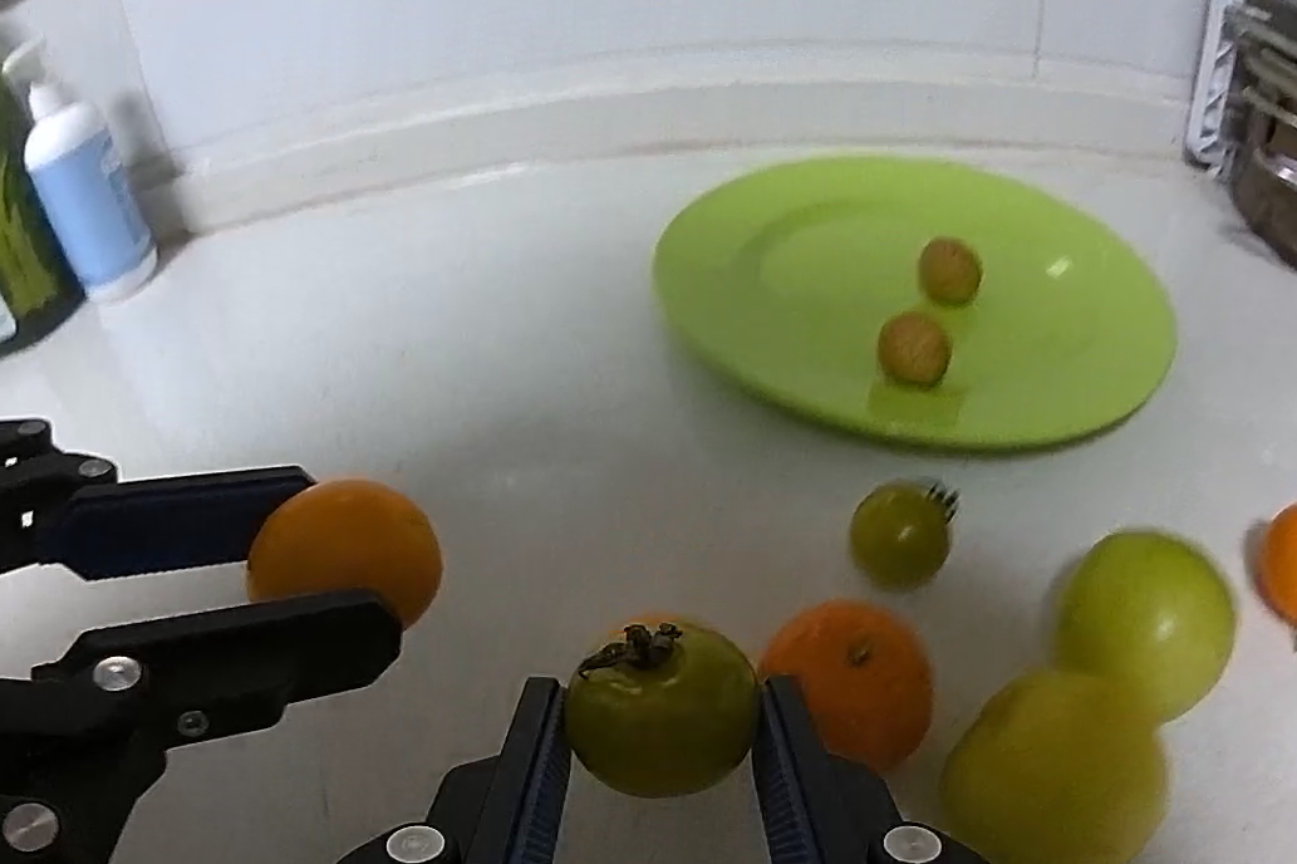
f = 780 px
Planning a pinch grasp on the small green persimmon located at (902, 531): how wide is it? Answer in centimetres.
2.8 cm

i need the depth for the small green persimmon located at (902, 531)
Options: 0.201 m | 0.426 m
0.201 m

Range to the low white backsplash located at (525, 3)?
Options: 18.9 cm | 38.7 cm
38.7 cm

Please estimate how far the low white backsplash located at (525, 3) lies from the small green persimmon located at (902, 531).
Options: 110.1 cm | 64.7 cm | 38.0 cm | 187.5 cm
38.0 cm

